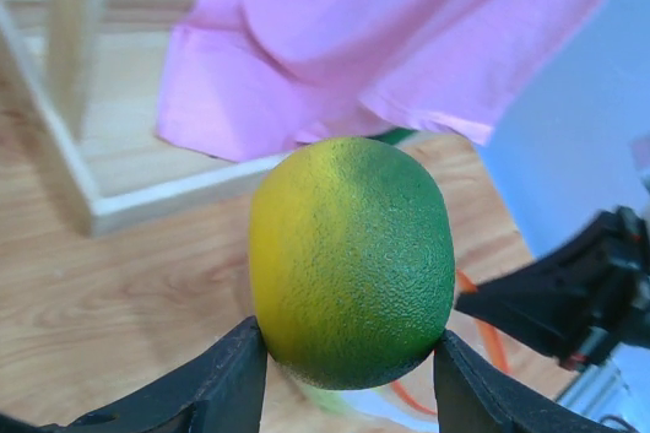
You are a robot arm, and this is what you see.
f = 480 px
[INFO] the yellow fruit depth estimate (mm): 117
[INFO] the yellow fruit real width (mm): 55
